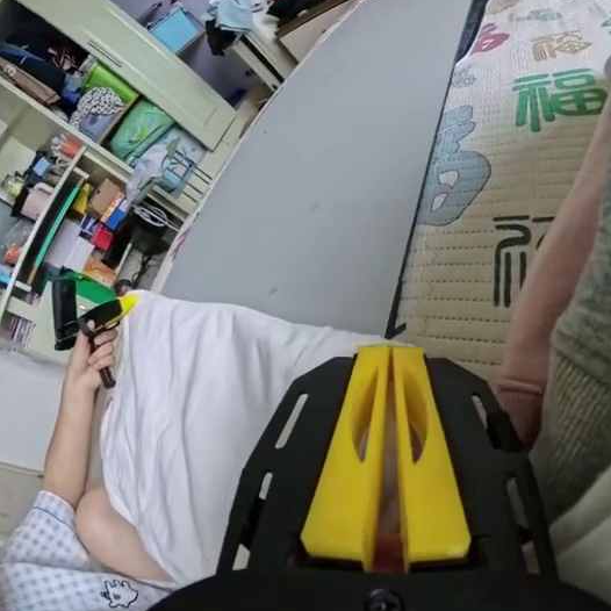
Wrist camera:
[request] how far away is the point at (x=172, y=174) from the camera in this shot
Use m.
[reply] Maybe 2.306 m.
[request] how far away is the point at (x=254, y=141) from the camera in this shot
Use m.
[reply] Maybe 0.652 m.
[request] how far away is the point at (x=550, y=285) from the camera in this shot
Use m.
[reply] Maybe 0.143 m.
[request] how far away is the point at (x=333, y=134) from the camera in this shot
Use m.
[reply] Maybe 0.449 m.
